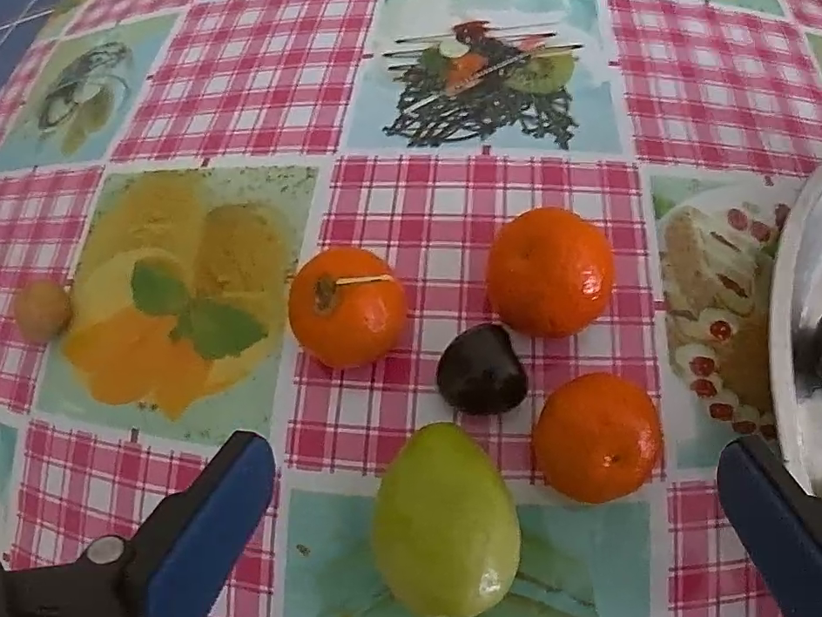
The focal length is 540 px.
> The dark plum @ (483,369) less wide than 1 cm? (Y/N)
N
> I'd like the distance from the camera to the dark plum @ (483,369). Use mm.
152 mm
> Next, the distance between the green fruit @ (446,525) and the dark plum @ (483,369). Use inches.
1.9 in
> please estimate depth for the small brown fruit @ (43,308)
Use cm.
15.5 cm
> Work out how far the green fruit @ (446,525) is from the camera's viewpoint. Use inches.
4.7 in
